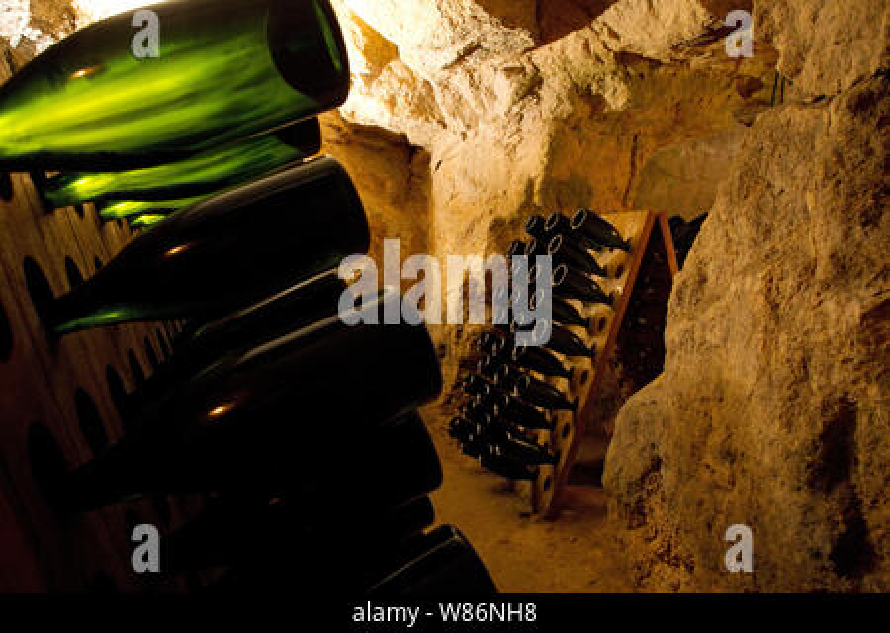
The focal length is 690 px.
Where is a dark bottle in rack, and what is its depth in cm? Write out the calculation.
Position in the image: (262, 414)
Endpoints: (48, 493), (432, 347)
Apparent size = sqrt((432 - 48)**2 + (493 - 347)**2) = 411 px
Actual size ~ 27.6 cm
Distance from the camera = focal length * actual size / apparent size = 690 * 27.6 / 411 = 46.3 cm
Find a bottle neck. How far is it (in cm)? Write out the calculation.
Position in the image: (82, 311)
Endpoints: (44, 315), (129, 311)
Apparent size = sqrt((129 - 44)**2 + (315 - 311)**2) = 85 px
Actual size ~ 5.7 cm
Distance from the camera = focal length * actual size / apparent size = 690 * 5.7 / 85 = 46.3 cm
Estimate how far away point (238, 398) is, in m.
0.47
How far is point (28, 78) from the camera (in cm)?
46.8
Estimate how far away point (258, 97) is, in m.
0.50
